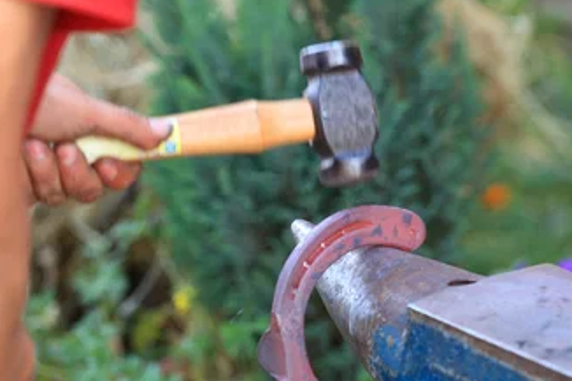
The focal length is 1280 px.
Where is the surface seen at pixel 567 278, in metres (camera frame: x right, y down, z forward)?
(0.31, 0.10, 1.39)

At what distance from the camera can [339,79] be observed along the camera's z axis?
1602 millimetres

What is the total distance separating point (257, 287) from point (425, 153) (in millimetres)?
418

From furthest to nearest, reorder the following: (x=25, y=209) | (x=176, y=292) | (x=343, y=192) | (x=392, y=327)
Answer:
(x=176, y=292) → (x=343, y=192) → (x=392, y=327) → (x=25, y=209)

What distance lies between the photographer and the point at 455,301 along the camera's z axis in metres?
1.32

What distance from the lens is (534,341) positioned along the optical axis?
4.00 ft

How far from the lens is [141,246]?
3343mm

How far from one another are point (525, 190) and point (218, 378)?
214 cm

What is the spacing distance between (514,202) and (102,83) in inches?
66.5

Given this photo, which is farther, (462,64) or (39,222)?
(39,222)

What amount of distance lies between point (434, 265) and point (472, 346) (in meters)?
0.27

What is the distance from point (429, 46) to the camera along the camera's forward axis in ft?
8.40

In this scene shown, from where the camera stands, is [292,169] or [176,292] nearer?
[292,169]

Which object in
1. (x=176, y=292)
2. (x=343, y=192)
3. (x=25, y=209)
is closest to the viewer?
(x=25, y=209)

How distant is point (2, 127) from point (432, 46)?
1.74 m

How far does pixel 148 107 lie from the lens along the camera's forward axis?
282cm

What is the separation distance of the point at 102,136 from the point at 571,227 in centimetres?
293

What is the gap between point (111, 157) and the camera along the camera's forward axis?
63.3 inches

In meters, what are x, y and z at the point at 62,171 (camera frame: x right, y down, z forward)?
(-0.28, -0.02, 1.59)

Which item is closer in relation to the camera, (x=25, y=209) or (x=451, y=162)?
(x=25, y=209)

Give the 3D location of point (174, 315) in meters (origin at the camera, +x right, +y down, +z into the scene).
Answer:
(-0.27, 0.30, 3.10)

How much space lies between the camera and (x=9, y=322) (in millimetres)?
1216

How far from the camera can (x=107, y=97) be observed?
134 inches
